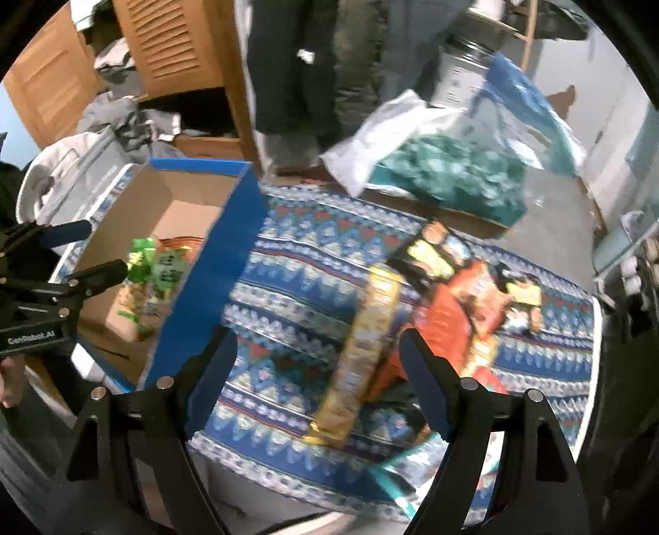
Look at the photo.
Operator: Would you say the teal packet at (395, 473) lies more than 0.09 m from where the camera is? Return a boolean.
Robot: true
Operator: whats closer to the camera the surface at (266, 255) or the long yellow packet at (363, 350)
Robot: long yellow packet at (363, 350)
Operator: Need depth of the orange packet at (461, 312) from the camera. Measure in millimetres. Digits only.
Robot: 248
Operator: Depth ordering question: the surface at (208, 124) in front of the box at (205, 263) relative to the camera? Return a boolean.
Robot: false
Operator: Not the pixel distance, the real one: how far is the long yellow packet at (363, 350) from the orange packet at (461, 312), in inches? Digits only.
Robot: 4.7
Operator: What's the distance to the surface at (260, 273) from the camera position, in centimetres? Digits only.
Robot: 34.3
